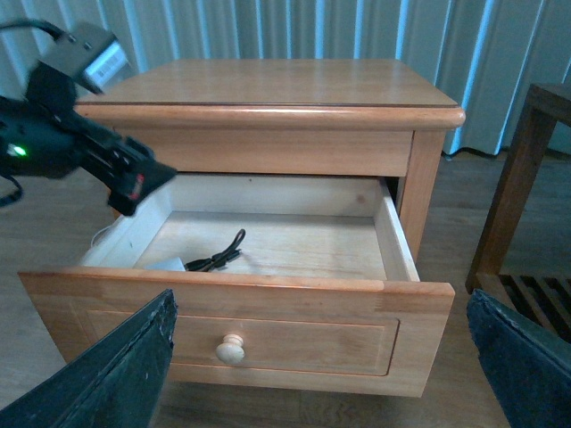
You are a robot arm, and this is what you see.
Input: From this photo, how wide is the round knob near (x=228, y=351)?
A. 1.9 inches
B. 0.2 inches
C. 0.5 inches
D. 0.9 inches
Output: D.
